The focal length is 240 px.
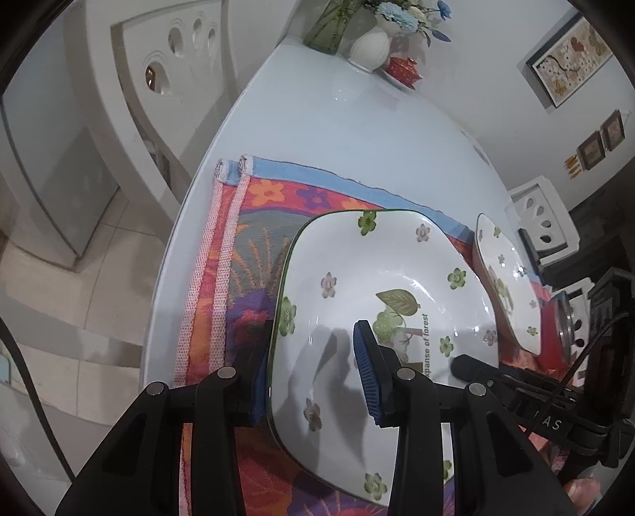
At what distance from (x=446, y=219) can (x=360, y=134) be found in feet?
0.480

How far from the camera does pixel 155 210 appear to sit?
20.1 cm

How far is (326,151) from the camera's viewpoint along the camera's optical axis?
22.0 centimetres

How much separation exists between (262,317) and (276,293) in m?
0.016

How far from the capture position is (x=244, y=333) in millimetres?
117

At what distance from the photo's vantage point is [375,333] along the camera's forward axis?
14.8 cm

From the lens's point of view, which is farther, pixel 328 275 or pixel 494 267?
pixel 494 267

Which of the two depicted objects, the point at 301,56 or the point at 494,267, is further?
the point at 301,56

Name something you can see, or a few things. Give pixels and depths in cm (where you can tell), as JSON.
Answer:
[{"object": "white table", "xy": [337, 131], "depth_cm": 25.1}, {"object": "white vase", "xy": [371, 50]}, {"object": "floral cloth", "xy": [254, 254], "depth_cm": 13.8}]

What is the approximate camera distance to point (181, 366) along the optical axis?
10.0 centimetres

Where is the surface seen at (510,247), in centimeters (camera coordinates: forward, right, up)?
(28.1, 29.4, 2.7)

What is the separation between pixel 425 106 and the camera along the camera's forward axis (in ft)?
1.786

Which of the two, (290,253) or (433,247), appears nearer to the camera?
(290,253)

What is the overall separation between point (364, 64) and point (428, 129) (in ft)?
0.815

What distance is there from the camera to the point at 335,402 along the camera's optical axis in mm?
115

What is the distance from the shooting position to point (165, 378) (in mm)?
96

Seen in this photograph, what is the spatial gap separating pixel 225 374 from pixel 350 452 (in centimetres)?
8.4

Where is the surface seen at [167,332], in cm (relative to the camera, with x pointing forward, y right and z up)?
(10.7, -7.7, -3.5)
